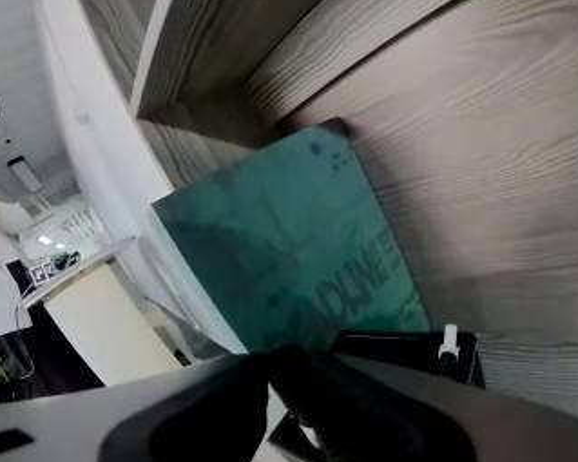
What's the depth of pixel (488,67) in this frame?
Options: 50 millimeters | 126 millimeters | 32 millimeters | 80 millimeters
126 millimeters
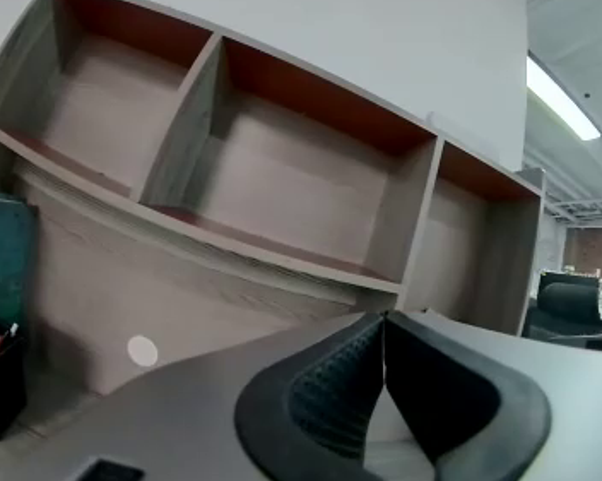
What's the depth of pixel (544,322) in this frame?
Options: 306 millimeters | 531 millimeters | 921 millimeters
921 millimeters
